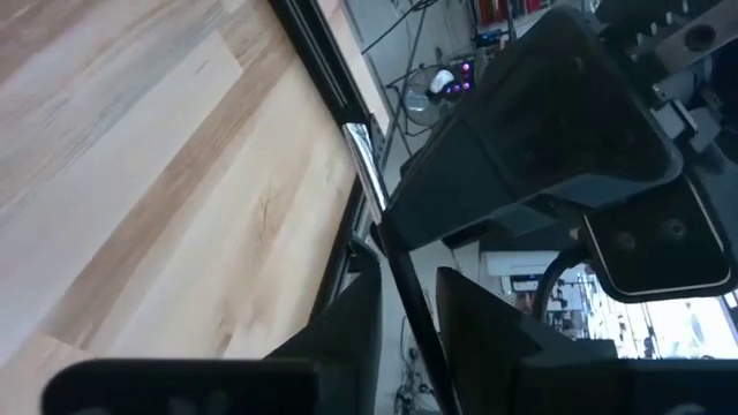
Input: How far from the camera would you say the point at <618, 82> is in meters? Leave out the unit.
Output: 0.096
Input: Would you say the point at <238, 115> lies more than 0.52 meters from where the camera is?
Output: no
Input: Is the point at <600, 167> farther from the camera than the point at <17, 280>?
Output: no
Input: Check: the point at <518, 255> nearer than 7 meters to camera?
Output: yes
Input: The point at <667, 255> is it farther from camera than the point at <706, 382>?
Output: yes
